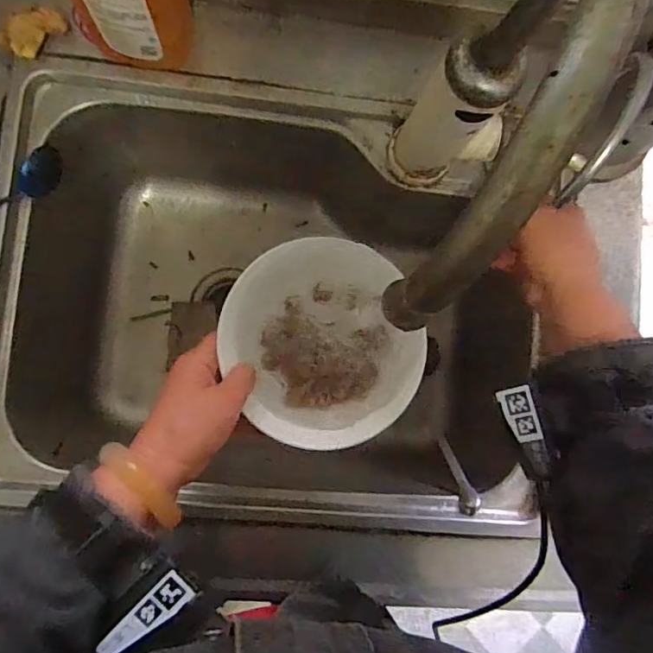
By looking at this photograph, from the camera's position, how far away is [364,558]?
0.519 m

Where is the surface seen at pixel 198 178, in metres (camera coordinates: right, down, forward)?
(-0.181, -0.209, 0.721)

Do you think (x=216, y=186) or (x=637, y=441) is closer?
(x=637, y=441)

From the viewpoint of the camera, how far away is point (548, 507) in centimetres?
35.4

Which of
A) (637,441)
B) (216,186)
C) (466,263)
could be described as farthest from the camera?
(216,186)

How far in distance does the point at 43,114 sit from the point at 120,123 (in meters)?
0.151

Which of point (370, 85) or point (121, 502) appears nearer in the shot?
point (121, 502)

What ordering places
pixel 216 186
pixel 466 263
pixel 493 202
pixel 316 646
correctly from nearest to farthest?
1. pixel 493 202
2. pixel 466 263
3. pixel 316 646
4. pixel 216 186

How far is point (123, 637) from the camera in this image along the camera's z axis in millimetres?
331

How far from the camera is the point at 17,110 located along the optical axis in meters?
0.498

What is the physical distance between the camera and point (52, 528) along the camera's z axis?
32.2 centimetres

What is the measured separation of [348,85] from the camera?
21.55 inches

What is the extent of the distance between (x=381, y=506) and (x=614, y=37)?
46.5cm

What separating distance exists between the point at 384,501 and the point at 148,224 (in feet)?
1.562

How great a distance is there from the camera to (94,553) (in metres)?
0.317

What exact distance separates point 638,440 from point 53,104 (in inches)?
22.73

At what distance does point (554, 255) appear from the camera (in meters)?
0.398

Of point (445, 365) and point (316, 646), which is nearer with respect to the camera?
point (316, 646)

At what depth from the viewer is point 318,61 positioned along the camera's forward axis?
21.16 inches

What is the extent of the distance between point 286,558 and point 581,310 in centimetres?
36.2

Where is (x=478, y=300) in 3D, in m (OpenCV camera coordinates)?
(0.200, -0.035, 0.684)

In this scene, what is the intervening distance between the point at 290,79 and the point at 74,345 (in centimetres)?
43.3

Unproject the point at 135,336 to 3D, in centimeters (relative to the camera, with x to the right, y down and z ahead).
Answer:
(-26.2, 1.3, 70.7)
